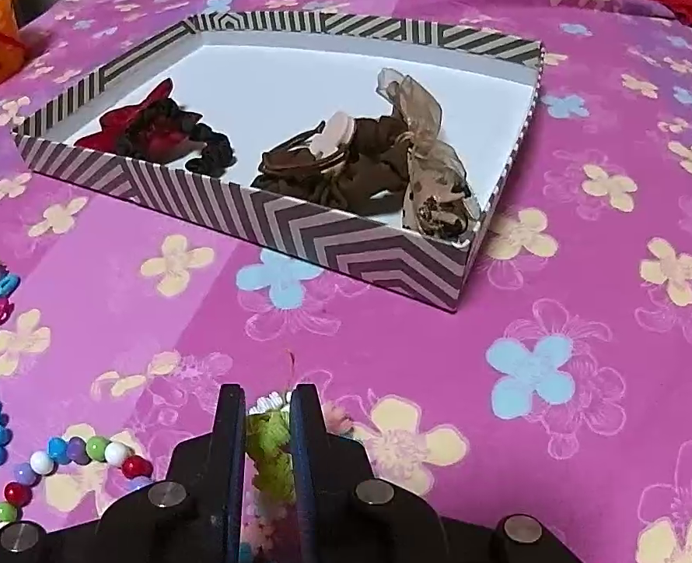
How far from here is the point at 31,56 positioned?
1.777ft

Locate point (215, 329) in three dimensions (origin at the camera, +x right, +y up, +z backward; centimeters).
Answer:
(-5.3, -2.0, -19.3)

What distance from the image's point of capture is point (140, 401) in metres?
0.17

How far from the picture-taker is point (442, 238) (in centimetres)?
18.0

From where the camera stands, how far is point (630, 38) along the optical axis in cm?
40.4

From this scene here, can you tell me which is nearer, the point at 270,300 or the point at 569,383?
the point at 569,383

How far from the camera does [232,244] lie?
0.23 meters

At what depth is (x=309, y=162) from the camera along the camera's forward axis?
0.23 m

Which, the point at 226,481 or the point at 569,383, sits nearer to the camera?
the point at 226,481

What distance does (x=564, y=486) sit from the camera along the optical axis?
139mm

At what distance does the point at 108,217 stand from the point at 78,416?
130 millimetres

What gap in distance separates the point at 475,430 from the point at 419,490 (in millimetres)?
29

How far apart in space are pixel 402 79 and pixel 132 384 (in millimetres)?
206

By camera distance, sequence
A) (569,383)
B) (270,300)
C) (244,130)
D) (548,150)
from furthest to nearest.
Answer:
(244,130) → (548,150) → (270,300) → (569,383)

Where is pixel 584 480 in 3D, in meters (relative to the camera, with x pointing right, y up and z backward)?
(0.084, -0.066, -0.139)

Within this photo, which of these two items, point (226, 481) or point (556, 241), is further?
point (556, 241)

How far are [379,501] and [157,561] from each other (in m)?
0.04

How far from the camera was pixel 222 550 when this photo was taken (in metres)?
0.06

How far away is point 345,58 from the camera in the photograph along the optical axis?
1.180 feet

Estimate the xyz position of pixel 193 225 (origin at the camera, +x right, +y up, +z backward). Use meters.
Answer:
(-0.079, 0.029, -0.240)

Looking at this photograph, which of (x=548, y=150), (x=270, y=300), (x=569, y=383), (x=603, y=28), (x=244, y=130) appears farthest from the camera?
(x=603, y=28)

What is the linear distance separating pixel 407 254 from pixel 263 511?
0.336 ft
